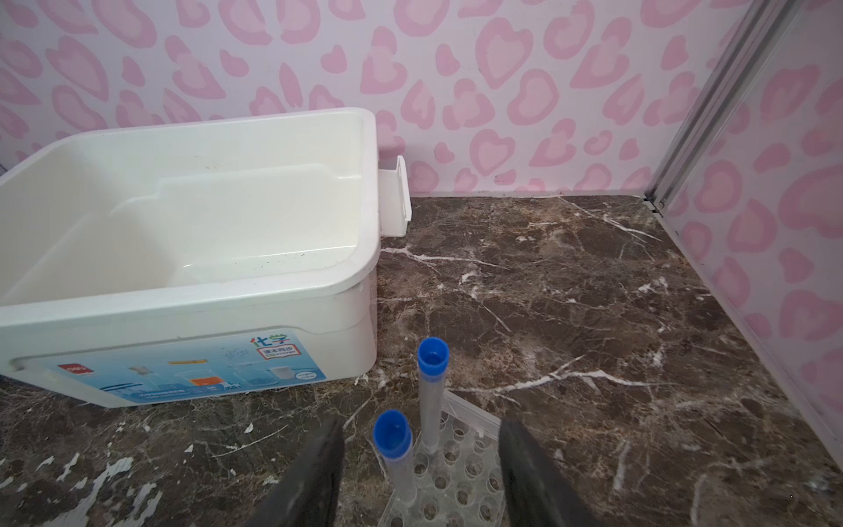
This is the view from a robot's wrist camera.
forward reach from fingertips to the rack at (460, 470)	8 centimeters
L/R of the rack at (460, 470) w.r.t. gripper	right
